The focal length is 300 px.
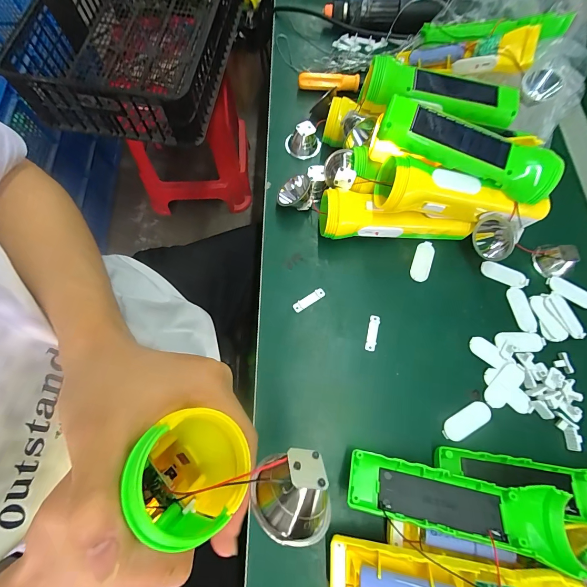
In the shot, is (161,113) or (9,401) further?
(161,113)

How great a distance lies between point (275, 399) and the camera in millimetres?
292

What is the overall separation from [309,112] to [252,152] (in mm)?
1095

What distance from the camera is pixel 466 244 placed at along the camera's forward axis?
0.345 metres

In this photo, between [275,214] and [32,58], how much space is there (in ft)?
2.708

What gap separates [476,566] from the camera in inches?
8.43

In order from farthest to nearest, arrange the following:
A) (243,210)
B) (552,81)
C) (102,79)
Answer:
(243,210) → (102,79) → (552,81)

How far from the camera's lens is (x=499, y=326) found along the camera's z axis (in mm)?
317

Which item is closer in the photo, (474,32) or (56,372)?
(56,372)

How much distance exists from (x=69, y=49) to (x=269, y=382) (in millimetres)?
1029

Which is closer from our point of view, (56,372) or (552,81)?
(56,372)

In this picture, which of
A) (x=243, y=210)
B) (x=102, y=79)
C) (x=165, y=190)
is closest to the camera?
(x=102, y=79)

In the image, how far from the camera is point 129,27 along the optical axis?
0.877 m

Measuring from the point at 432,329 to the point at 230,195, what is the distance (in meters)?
1.040

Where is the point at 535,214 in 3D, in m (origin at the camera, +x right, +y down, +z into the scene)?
(0.234, -0.077, 0.294)

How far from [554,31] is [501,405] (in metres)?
0.448

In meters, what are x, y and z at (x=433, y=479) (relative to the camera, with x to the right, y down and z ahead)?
(0.115, 0.152, 0.249)

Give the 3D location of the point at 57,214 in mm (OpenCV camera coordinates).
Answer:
(-200, -67, 258)

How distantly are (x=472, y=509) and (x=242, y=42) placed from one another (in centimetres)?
147.6

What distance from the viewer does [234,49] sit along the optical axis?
1201 mm

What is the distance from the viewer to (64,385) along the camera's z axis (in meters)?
0.253

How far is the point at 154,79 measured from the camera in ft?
2.701

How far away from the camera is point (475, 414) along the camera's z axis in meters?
0.285
